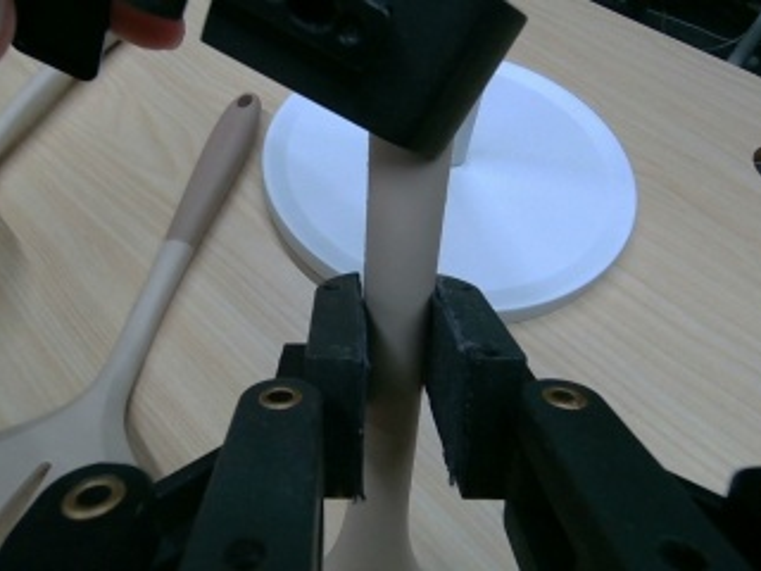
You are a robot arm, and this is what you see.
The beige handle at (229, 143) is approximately two centimetres in width.
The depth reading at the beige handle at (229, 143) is twenty-nine centimetres.
